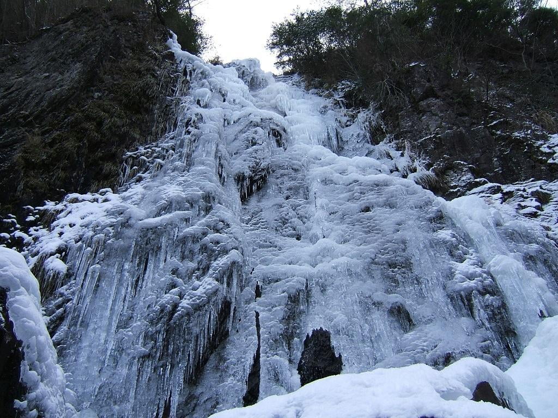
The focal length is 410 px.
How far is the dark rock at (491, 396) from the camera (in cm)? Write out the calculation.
Edges: (472, 398), (511, 408)
True span ~ 30.3 cm
Apparent span = sqrt((511 - 472)**2 + (408 - 398)**2) = 40 px
Distance = focal length * true span / apparent span = 410 * 30.3 / 40 = 310.6 cm
